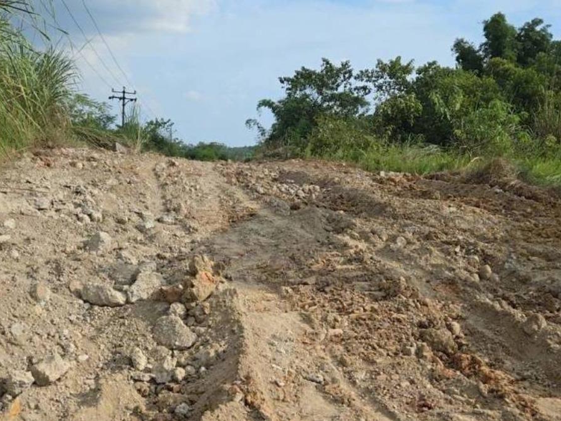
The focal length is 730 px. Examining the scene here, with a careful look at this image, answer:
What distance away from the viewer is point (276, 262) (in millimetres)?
4484

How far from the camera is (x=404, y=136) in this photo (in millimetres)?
10298

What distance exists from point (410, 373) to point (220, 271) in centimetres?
126

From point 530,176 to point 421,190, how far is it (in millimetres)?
1116

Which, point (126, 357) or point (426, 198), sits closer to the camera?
point (126, 357)

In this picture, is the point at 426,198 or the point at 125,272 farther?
the point at 426,198

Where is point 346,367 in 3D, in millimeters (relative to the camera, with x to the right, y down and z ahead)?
(288, 678, 3172)

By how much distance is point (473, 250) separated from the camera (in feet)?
15.5

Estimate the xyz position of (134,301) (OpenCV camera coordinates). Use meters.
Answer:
(-0.72, 0.45, 3.61)

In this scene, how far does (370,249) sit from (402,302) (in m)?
0.99

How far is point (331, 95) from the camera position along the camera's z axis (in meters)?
10.9

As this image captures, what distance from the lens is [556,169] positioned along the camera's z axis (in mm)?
6954

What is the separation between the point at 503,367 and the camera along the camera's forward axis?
129 inches

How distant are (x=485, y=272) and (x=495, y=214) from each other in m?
1.39

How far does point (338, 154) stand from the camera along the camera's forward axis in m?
9.25

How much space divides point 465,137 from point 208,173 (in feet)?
11.5

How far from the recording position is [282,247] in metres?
4.82

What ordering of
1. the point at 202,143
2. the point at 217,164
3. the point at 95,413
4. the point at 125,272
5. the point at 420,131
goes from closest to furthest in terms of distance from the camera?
1. the point at 95,413
2. the point at 125,272
3. the point at 217,164
4. the point at 420,131
5. the point at 202,143

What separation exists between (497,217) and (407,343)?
2422mm

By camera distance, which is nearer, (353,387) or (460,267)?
(353,387)

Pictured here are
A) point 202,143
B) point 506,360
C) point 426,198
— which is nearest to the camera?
point 506,360

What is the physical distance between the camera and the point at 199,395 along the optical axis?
288 centimetres

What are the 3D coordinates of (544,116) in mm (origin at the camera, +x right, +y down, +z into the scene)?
(3386, -1199, 9422)
